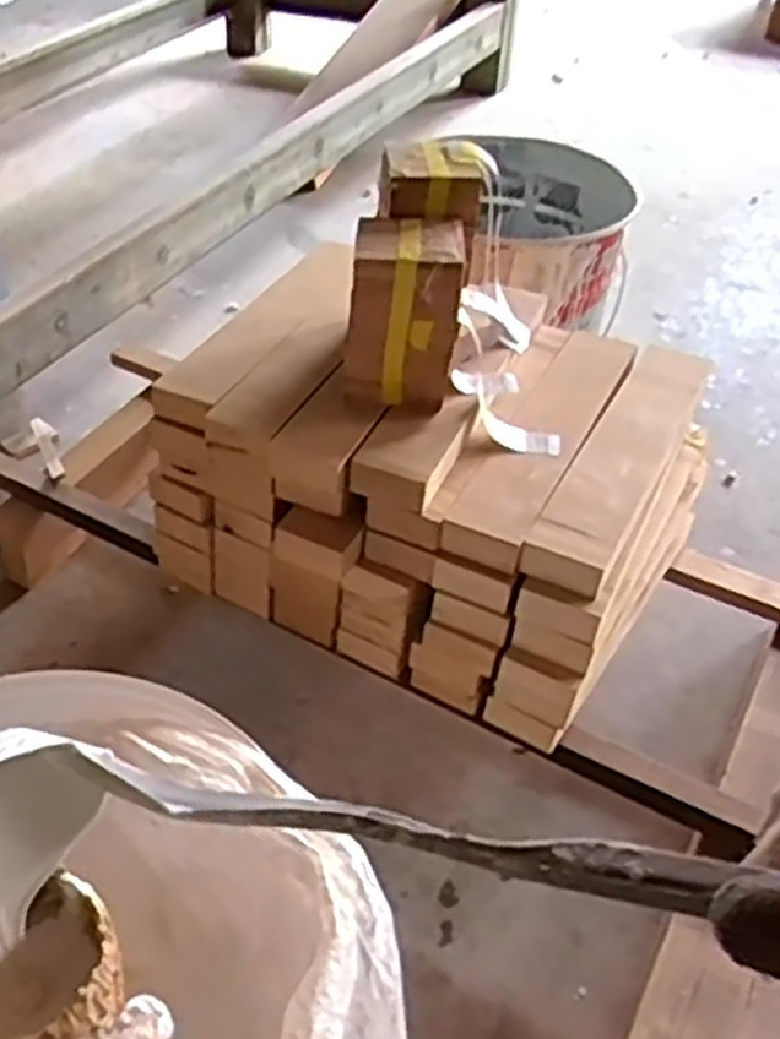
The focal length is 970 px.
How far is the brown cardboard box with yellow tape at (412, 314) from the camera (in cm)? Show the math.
Edge pixels: (411, 219), (393, 407)
True size ≈ 14.9 cm
Size in the image = √((411 − 393)² + (407 − 219)²) = 189 px
Depth = focal length × true size ÷ size in the image = 970 × 14.9 ÷ 189 = 76.5 cm
